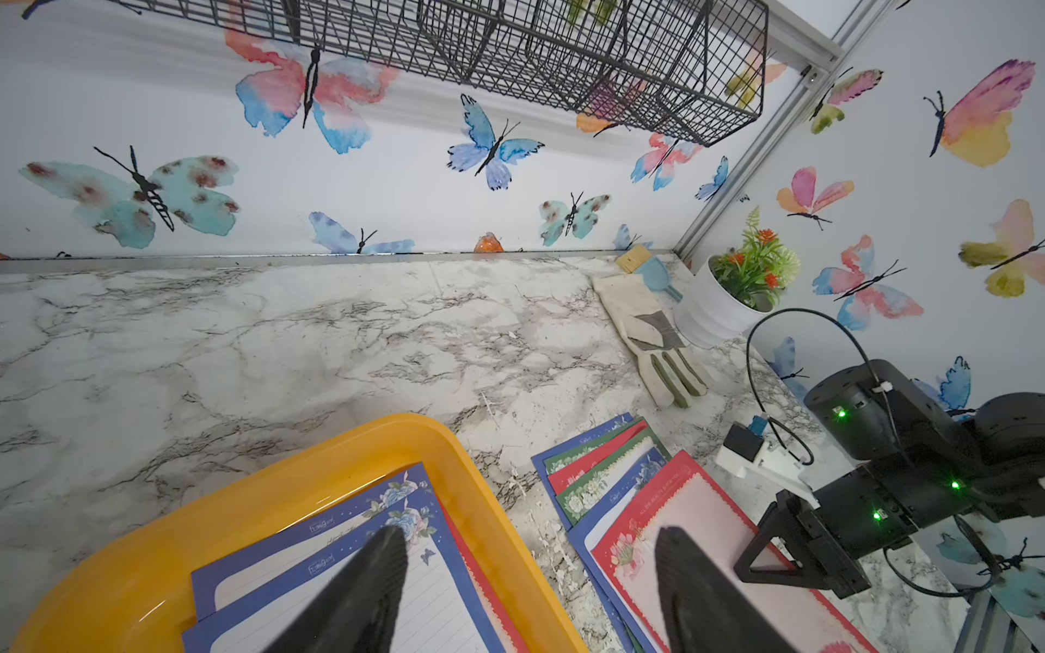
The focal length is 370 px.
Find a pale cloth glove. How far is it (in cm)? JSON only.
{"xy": [676, 379], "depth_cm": 57.3}
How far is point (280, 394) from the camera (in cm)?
35.8
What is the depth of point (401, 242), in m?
0.527
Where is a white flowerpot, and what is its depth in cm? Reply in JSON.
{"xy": [713, 318], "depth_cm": 60.7}
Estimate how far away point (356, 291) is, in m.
0.463
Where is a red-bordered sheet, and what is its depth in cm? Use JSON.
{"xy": [578, 468], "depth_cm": 42.5}
